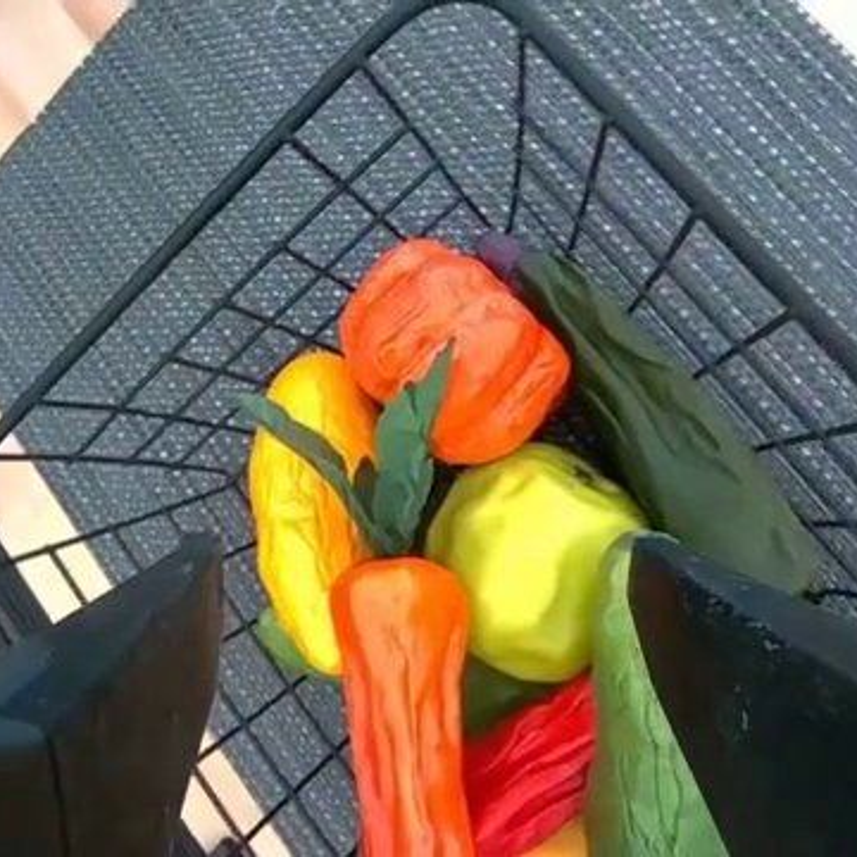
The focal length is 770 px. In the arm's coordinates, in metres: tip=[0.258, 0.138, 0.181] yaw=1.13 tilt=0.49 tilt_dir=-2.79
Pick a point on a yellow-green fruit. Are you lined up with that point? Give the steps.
Yellow-green fruit: pixel (532, 515)
Where the gripper would land: (555, 485)
Gap right in the picture ≈ -0.006 m
Gap up in the picture ≈ -0.008 m
Picture right, in the arm's axes = (cos(yaw), sin(yaw)) = (cos(1.13), sin(1.13)) = (0.427, 0.904)
Picture up, in the arm's axes = (-sin(yaw), cos(yaw)) = (-0.904, 0.427)
Move = gap right × picture right + gap up × picture up = -0.006 × (0.427, 0.904) + (-0.008) × (-0.904, 0.427) = (0.005, -0.009) m
Goal = tip + move = (0.258, 0.138) + (0.005, -0.009) = (0.263, 0.129) m
Distance to move = √(0.005² + (-0.009)²) = 0.010 m
Lined up (within 0.02 m)? 0.010 < 0.02, so yes
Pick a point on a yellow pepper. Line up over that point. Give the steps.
Yellow pepper: pixel (310, 546)
Where the gripper would land: (555, 485)
Gap right in the picture ≈ -0.077 m
Gap up in the picture ≈ -0.022 m
Picture right, in the arm's axes = (cos(yaw), sin(yaw)) = (cos(1.13), sin(1.13)) = (0.427, 0.904)
Picture up, in the arm's axes = (-sin(yaw), cos(yaw)) = (-0.904, 0.427)
Move = gap right × picture right + gap up × picture up = -0.077 × (0.427, 0.904) + (-0.022) × (-0.904, 0.427) = (-0.013, -0.079) m
Goal = tip + move = (0.258, 0.138) + (-0.013, -0.079) = (0.245, 0.059) m
Distance to move = √((-0.013)² + (-0.079)²) = 0.080 m
Lined up already (within 0.02 m)? 0.080 ≥ 0.02, so no
